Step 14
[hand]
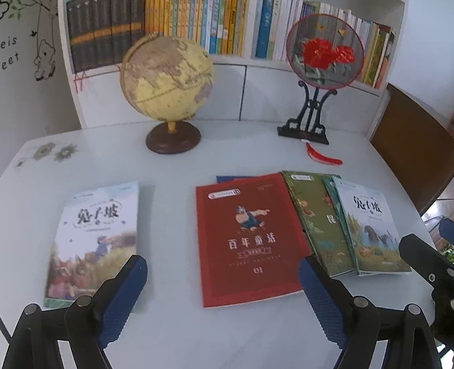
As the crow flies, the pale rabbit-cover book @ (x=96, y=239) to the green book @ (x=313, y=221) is 36.3 centimetres.
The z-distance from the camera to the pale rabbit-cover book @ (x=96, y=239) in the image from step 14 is 29.1 centimetres.
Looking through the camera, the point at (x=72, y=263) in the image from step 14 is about 25.2 centimetres away.
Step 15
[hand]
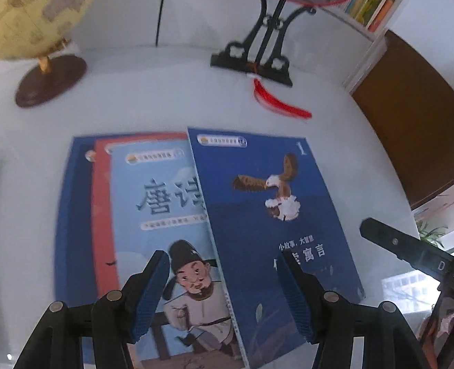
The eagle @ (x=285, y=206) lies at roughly 20.5 centimetres from the camera.
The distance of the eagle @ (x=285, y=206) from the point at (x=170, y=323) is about 14.9 centimetres.
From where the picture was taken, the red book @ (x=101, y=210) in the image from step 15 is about 15.6 centimetres away.
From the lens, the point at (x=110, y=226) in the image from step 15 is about 15.1 centimetres away.
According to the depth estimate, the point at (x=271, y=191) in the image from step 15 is 20.8 centimetres from the camera.
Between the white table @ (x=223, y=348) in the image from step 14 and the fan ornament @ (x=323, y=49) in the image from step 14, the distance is 61.7 centimetres.
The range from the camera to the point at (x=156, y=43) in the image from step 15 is 32.8 centimetres.
